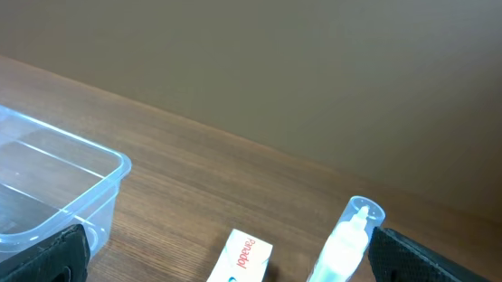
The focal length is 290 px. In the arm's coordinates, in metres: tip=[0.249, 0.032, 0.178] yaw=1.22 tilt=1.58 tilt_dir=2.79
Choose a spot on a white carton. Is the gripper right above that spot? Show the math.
White carton: pixel (236, 275)
Where the gripper would land: below the image
Offset right in the image ≈ 0.044 m
Offset up in the image ≈ 0.132 m
Image right, in the arm's axes = (cos(yaw), sin(yaw)) = (cos(1.22), sin(1.22)) = (0.344, 0.939)
Image up, in the arm's axes = (-sin(yaw), cos(yaw)) = (-0.939, 0.344)
Move = offset right * image right + offset up * image up = 0.044 * (0.344, 0.939) + 0.132 * (-0.939, 0.344) = (-0.109, 0.087) m
Target = tip + move = (0.249, 0.032) + (-0.109, 0.087) = (0.140, 0.119) m
Distance to move = sqrt((-0.109)^2 + 0.087^2) = 0.139 m
Lined up (within 0.02 m)? 0.139 >= 0.02, so no
